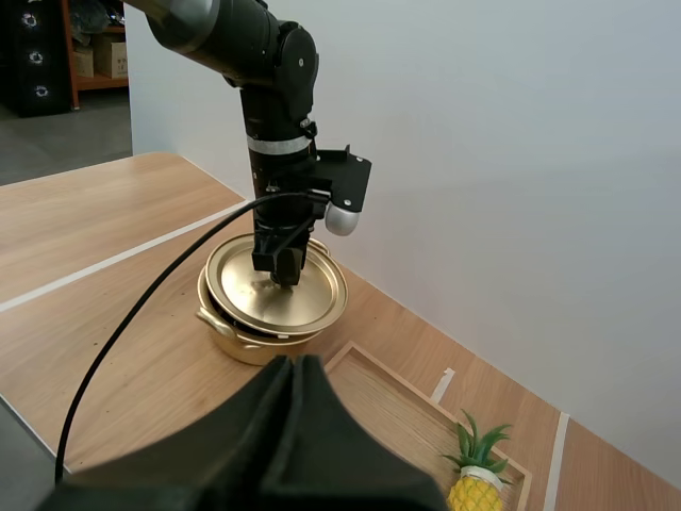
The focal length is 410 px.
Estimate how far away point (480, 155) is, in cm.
50.4
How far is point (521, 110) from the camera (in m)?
0.46
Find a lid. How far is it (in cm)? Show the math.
Location: (301, 309)
Opposite edges: (206, 275), (347, 296)
Apparent size = √((347 - 206)² + (296 - 275)²) = 143 px
True size ≈ 16.8 cm
Depth = focal length · true size / apparent size = 410 · 16.8 / 143 = 48.2 cm
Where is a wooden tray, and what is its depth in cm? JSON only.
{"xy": [396, 414], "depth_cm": 49.1}
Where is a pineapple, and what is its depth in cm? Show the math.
Location: (476, 490)
Opposite edges: (451, 460), (506, 461)
Apparent size = √((506 - 451)² + (461 - 460)²) = 55 px
True size ≈ 5.7 cm
Depth = focal length · true size / apparent size = 410 · 5.7 / 55 = 42.5 cm
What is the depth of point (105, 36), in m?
2.04
